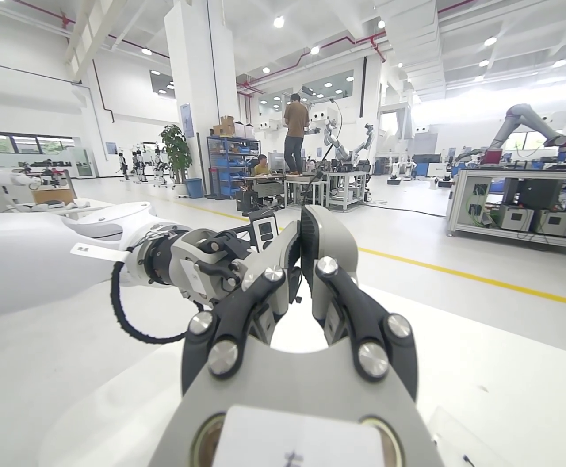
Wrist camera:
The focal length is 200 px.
> Is point 246,95 at a shallower depth than point 439,73? Yes or no?
No
> Say which is nearer to the lens: point 108,324 or point 494,370.
Point 494,370
> How far does point 448,399 lie from the point of view of this shot (cm)?
31 cm
> Point 211,30: less than 700 cm from camera? Yes or no?
Yes
> How far into the scene is point 391,67, counting from the camera (cm)?
596 cm
> What's the straight distance from point 448,399 over to point 439,73 (cm)?
778 cm
